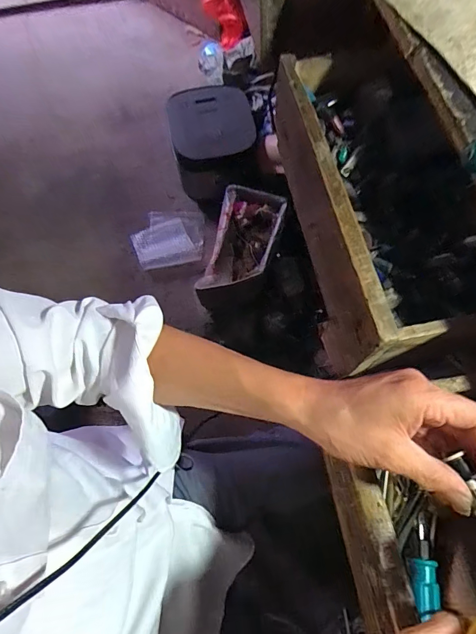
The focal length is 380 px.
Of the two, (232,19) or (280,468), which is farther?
(232,19)

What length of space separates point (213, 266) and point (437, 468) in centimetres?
85.7

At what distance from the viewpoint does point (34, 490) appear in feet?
0.965

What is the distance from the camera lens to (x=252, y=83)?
1303mm

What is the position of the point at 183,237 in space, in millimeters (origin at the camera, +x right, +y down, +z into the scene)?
(-173, -255, 1224)

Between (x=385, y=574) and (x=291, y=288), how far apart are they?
0.801 meters

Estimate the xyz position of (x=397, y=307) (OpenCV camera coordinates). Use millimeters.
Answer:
(173, -11, 416)

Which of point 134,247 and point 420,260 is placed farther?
point 134,247

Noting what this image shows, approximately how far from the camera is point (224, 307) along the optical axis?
1.065 m

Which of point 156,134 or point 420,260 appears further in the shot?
point 156,134

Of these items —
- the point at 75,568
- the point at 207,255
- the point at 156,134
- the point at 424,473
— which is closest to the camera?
the point at 424,473

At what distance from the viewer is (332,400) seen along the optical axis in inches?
11.13

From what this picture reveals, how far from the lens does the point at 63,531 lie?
1.104 feet

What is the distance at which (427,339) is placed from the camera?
370 mm

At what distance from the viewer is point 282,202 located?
1076 millimetres

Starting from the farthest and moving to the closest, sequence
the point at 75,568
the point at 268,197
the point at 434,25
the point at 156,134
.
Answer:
the point at 156,134
the point at 268,197
the point at 434,25
the point at 75,568

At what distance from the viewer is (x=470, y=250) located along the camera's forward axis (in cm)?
41.7

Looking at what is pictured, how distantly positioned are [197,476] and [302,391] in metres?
0.309

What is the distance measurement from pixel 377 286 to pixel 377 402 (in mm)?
139

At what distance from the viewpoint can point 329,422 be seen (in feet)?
0.921

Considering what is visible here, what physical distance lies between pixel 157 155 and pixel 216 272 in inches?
21.77

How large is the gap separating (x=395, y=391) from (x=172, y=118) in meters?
1.253

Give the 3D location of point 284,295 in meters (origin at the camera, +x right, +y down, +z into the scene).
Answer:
(0.127, -0.058, 1.042)
